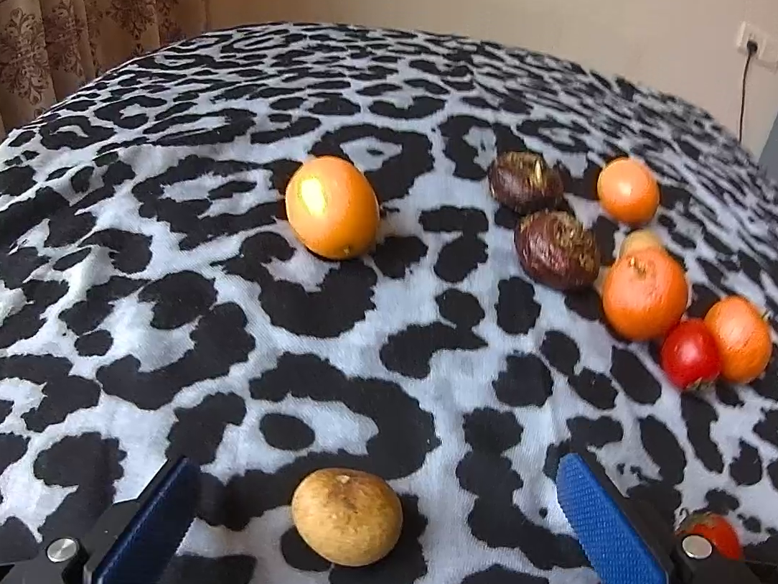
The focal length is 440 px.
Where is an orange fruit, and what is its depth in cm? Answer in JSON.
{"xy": [332, 205], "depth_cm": 16.3}
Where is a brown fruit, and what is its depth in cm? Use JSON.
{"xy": [555, 248], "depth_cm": 17.4}
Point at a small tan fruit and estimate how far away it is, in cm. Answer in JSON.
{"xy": [348, 513], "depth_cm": 9.7}
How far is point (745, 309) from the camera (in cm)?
14.6
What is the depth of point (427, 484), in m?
0.12
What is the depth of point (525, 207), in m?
0.21
